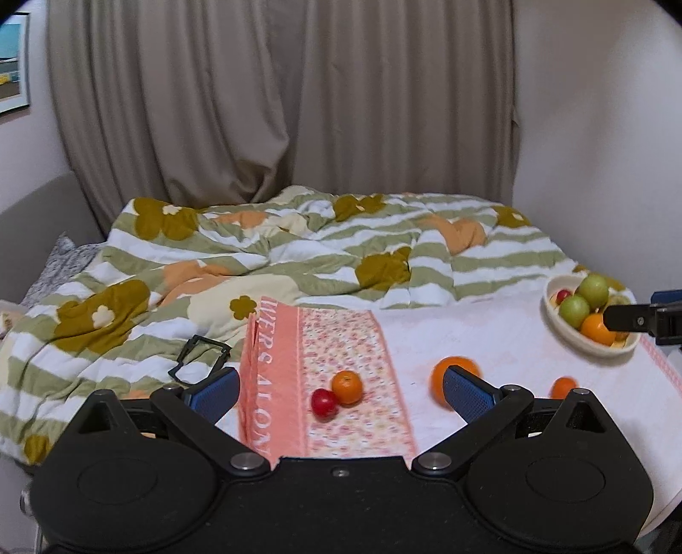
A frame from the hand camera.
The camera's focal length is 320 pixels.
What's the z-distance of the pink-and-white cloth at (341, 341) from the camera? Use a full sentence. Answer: The camera is separated from the pink-and-white cloth at (341, 341) by 42.4 centimeters.
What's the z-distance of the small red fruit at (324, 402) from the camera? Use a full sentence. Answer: The camera is separated from the small red fruit at (324, 402) by 32.1 centimeters.
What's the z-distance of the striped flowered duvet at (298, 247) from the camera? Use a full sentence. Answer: The camera is separated from the striped flowered duvet at (298, 247) by 94.6 centimeters.
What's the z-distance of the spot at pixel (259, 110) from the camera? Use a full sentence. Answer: The camera is separated from the spot at pixel (259, 110) by 107.8 centimeters.
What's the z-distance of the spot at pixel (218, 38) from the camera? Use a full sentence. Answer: The camera is separated from the spot at pixel (218, 38) by 85.9 centimeters.
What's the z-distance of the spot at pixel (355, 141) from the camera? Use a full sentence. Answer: The camera is separated from the spot at pixel (355, 141) by 132.4 centimeters.
